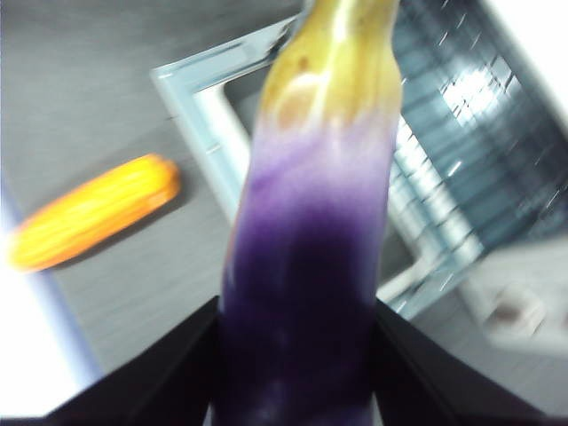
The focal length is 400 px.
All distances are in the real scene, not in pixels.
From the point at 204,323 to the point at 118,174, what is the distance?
10.00 inches

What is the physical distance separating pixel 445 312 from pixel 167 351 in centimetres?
35.9

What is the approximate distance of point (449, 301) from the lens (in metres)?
0.395

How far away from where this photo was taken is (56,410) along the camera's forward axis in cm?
6.8

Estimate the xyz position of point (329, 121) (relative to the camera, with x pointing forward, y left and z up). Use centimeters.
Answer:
(8.8, -0.8, 2.0)

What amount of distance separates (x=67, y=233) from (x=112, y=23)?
0.215m

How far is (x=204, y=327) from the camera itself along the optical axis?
99 millimetres

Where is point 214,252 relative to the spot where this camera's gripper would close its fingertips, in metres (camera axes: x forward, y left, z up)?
(0.234, 0.069, -0.007)

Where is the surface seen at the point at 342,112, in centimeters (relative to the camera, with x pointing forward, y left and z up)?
(8.8, -1.1, 2.2)

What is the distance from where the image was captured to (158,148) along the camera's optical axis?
1.207 ft

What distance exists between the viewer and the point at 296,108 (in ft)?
0.292

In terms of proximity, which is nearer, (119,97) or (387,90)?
(387,90)

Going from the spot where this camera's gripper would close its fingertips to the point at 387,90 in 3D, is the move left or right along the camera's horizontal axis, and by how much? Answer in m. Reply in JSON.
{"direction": "right", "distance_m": 0.021}

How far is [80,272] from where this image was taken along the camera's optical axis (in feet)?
1.084

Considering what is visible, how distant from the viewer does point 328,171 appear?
8.8 cm

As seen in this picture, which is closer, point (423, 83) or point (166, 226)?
point (166, 226)

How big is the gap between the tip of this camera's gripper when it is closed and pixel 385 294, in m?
0.278

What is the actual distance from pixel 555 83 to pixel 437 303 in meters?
0.237

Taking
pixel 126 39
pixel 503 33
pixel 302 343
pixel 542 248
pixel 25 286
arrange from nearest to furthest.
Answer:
pixel 302 343 → pixel 503 33 → pixel 542 248 → pixel 25 286 → pixel 126 39

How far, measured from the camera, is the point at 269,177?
0.297ft

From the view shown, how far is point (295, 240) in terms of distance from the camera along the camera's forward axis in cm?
8.8

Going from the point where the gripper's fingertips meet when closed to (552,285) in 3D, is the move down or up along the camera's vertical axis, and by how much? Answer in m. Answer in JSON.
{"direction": "down", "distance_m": 0.021}

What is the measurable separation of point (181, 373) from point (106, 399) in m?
0.017

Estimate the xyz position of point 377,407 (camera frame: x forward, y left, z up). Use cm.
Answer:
(10.6, -2.3, -5.2)

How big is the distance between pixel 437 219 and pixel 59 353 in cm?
33.6

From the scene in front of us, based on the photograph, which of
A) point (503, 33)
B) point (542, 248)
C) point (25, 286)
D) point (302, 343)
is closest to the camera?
point (302, 343)

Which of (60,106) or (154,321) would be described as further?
(60,106)
